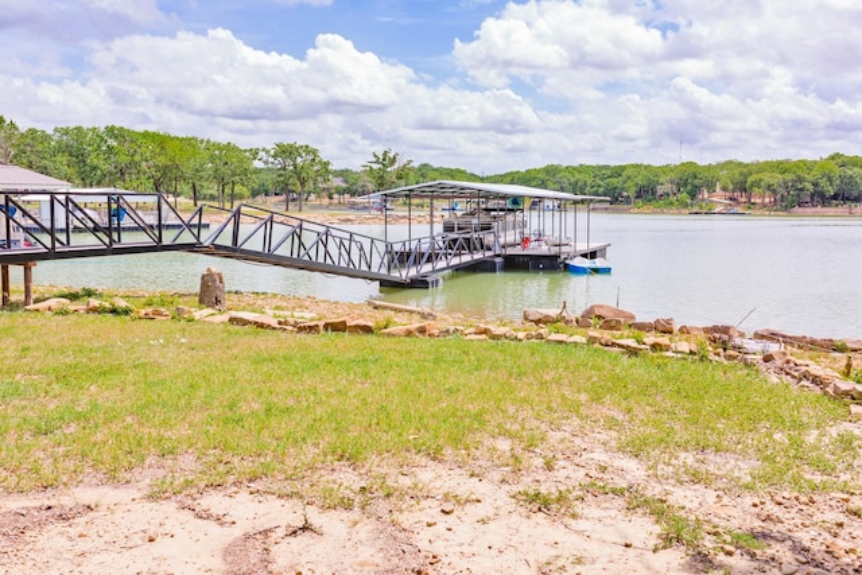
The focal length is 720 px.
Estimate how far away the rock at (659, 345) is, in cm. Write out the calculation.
Endpoints: (645, 344), (671, 344)
Physical span ~ 35.7 cm
Span in the image = 671 - 645 = 26 px
Distance from the camera = focal length * physical span / span in the image = 720 * 35.7 / 26 = 988.6 cm
